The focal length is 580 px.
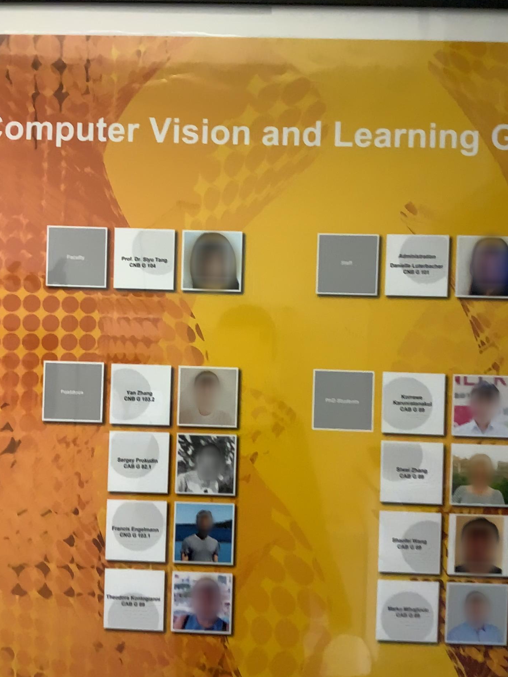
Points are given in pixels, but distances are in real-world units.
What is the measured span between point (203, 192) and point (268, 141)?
10 cm

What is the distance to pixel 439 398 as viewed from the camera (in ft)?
2.34

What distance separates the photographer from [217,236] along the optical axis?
0.72 meters

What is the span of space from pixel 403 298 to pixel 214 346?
0.24 meters

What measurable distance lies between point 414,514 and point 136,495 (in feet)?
1.14

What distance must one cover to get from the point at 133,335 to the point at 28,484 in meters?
0.23

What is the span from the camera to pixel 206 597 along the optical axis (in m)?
0.72

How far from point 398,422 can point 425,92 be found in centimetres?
41

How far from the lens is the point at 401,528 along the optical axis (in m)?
0.72

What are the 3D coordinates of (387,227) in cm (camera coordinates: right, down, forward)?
(17, -14, 71)

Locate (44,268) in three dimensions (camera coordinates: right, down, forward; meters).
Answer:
(-0.26, -0.09, 0.73)

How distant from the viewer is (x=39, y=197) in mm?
725

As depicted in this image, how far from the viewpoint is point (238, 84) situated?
72cm

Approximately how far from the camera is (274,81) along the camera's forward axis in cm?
72

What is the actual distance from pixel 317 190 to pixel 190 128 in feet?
0.58

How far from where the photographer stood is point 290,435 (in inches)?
28.3

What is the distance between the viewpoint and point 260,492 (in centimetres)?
72

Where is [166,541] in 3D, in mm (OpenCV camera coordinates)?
(-110, 254, 724)
